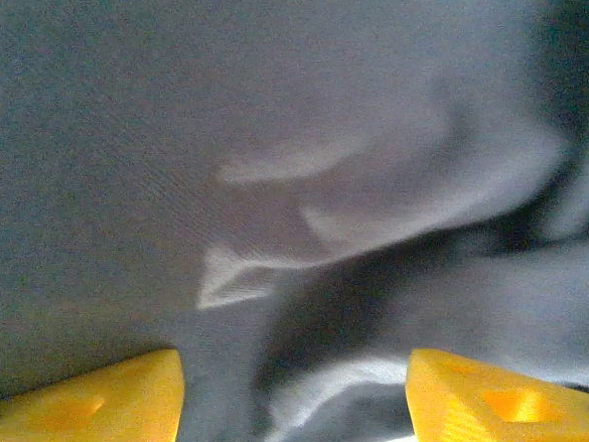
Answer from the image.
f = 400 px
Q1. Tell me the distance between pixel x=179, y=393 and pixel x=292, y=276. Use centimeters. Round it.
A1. 4

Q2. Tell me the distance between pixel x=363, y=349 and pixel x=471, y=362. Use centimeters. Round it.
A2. 5

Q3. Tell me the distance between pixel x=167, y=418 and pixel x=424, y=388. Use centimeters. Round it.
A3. 6

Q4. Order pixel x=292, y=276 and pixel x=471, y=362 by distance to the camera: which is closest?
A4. pixel x=471, y=362

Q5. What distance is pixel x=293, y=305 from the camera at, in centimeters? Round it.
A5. 11

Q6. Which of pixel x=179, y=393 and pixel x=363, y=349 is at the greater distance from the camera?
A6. pixel x=363, y=349

